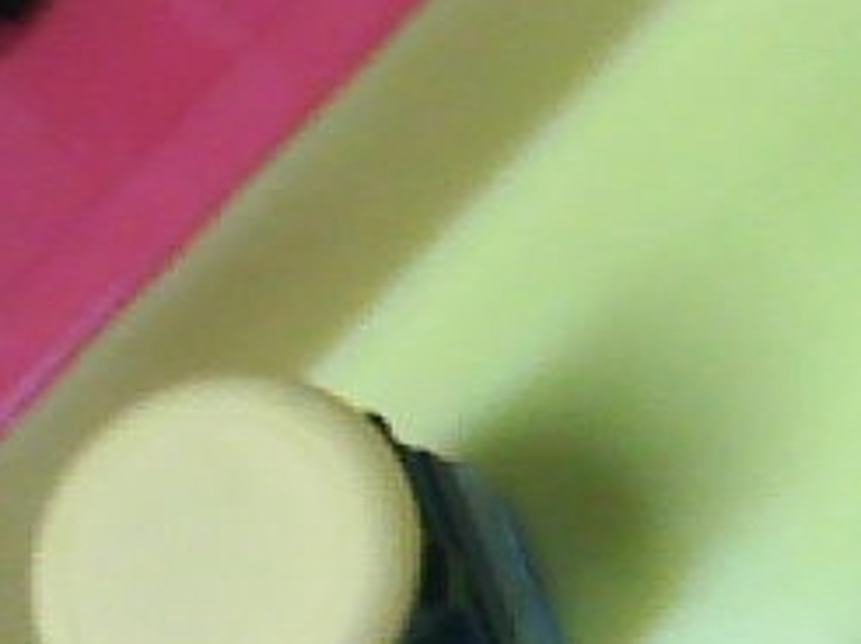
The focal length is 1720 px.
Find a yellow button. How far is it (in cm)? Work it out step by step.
Position in the image: (229, 540)
Opposite edges: (36, 543), (414, 593)
Apparent size = √((414 − 36)² + (593 − 543)²) = 381 px
Physical size ≈ 3.8 cm
Depth = focal length × physical size / apparent size = 1720 × 3.8 / 381 = 17.2 cm
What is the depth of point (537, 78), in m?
0.247
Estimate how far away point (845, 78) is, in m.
0.245
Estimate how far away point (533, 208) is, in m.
0.250
